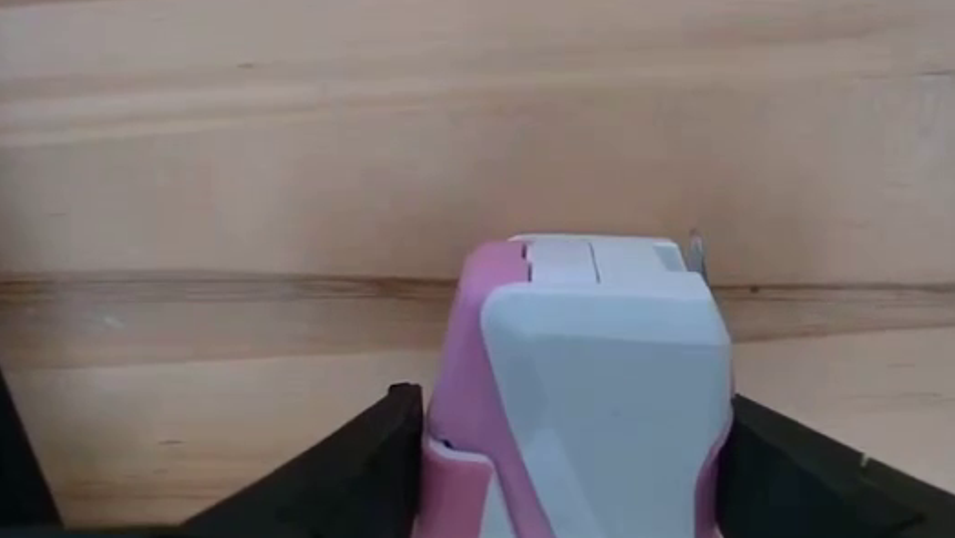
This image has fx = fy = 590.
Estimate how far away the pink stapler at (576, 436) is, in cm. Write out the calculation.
Real size ≈ 4.4 cm
Edge pixels: (425, 434), (724, 438)
Size in the image = √((724 − 425)² + (438 − 434)²) = 299 px
Distance = focal length × real size ÷ size in the image = 590 × 4.4 ÷ 299 = 8.7 cm
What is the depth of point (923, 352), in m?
0.11
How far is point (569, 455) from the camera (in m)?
0.08
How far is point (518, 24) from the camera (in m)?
0.09
